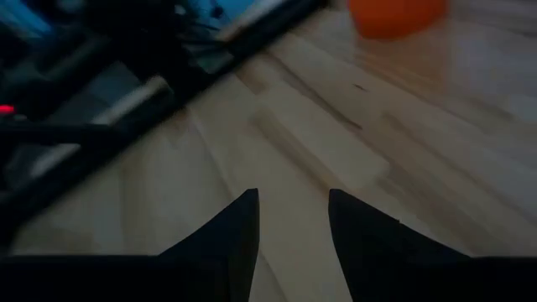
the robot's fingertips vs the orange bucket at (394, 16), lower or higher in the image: Lower.
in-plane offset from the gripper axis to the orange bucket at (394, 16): 5.0 inches to the right, then 3.6 inches up.
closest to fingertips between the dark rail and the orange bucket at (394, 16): The orange bucket.
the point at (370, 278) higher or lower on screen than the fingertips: Lower.
